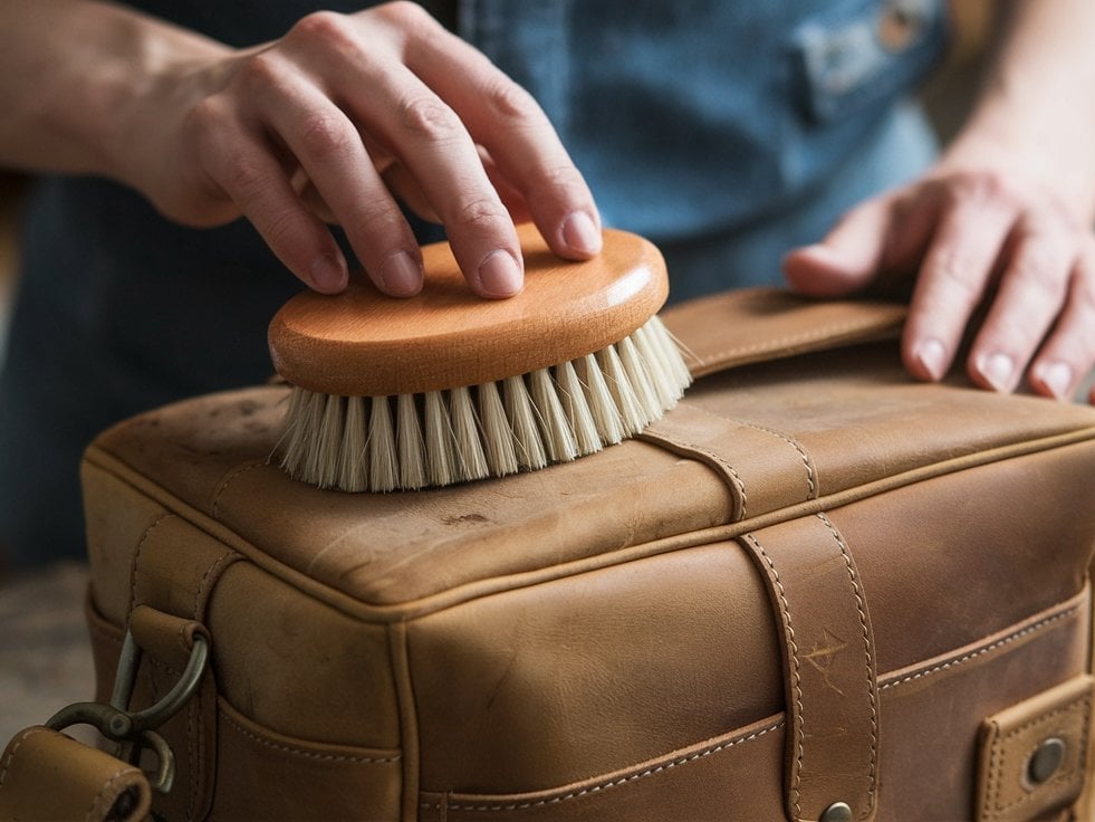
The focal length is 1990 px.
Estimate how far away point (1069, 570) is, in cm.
65.7
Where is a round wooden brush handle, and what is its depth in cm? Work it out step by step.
Location: (466, 321)
Edges: (272, 360), (665, 283)
Span in the image = sqrt((665 - 272)^2 + (360 - 283)^2) = 400 px
Physical span: about 11.7 cm
Distance = focal length * physical span / span in the image = 1990 * 11.7 / 400 = 58.2 cm
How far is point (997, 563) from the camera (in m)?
0.635
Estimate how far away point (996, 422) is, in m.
0.649
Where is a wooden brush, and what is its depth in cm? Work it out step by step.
Location: (477, 370)
Edges: (289, 408), (666, 332)
Span in the image = sqrt((666 - 289)^2 + (408 - 332)^2) = 385 px
Physical span: about 11.5 cm
Distance = focal length * physical span / span in the image = 1990 * 11.5 / 385 = 59.4 cm
